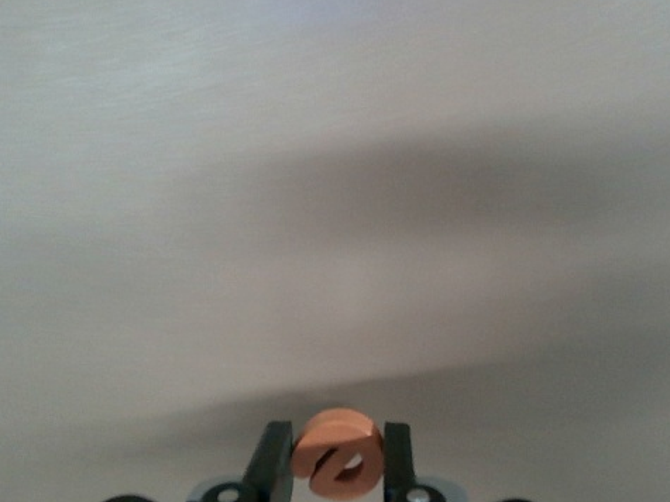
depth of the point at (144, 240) 0.174 m
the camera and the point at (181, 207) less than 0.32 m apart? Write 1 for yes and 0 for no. 1
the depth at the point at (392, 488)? 0.122 m
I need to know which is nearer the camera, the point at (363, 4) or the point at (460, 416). the point at (363, 4)
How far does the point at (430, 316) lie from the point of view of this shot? 0.177 m
